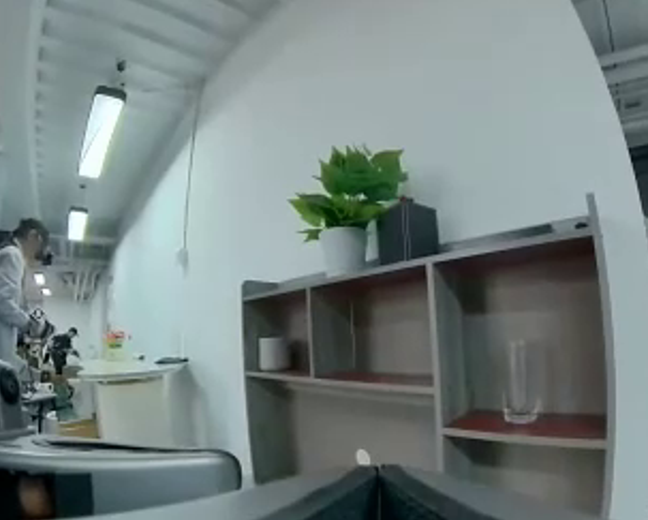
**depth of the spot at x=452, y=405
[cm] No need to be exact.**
46 cm

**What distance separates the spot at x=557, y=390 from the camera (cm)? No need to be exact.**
41 cm

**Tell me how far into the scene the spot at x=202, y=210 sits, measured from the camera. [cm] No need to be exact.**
170 cm

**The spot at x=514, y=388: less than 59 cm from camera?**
yes

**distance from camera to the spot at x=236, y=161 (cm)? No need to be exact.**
144 cm

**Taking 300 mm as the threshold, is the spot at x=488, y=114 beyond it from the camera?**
yes

